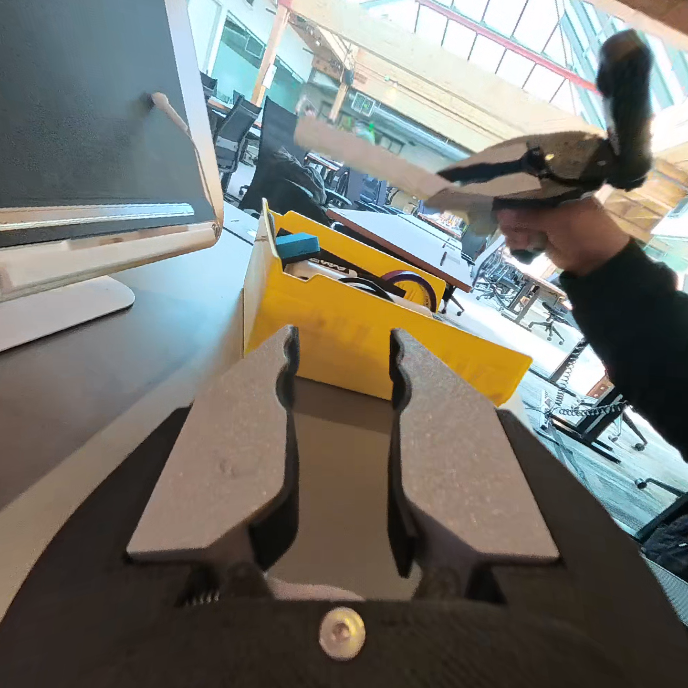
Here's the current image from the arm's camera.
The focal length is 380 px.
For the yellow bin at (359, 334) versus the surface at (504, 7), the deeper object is the surface at (504, 7).
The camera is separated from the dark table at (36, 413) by 20.7 centimeters.
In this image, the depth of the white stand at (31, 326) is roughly 25.7 centimeters.
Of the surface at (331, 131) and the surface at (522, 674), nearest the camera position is the surface at (522, 674).
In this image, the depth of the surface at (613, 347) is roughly 38.5 centimeters.
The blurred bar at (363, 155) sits 35.3 centimeters from the camera.
